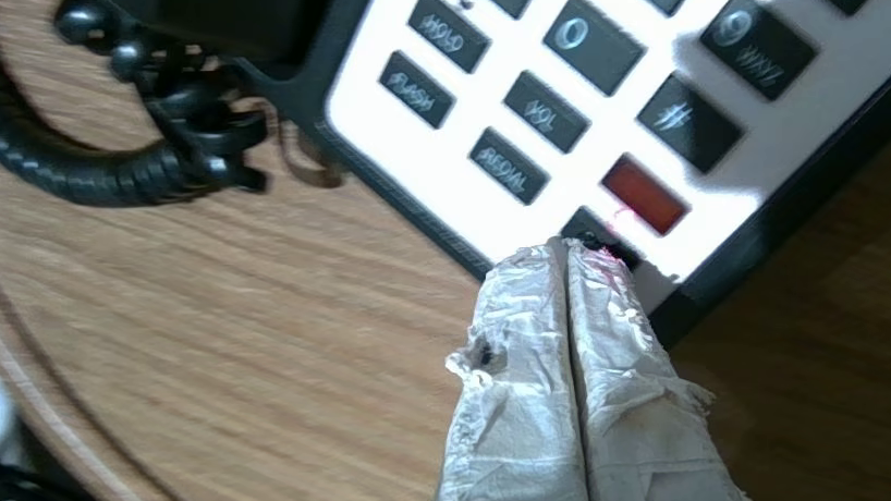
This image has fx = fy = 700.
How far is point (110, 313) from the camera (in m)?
0.213
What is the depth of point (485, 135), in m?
0.121
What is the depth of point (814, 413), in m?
0.147
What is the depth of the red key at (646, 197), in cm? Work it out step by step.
Real size ≈ 1.4 cm
Edges: (612, 168), (676, 223)
Apparent size = √((676 - 612)² + (223 - 168)²) = 84 px
Distance = focal length · real size / apparent size = 700 · 1.4 / 84 = 11.7 cm
